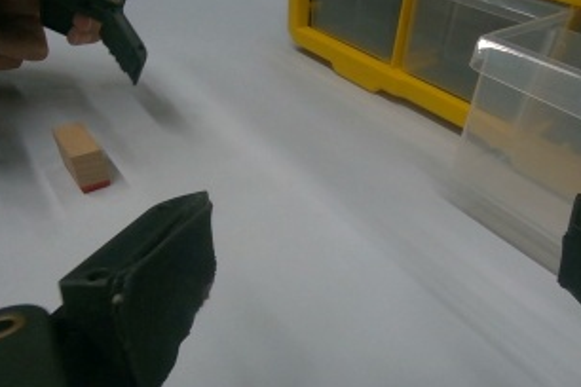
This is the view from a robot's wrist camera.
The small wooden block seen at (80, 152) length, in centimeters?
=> 4.0 centimeters
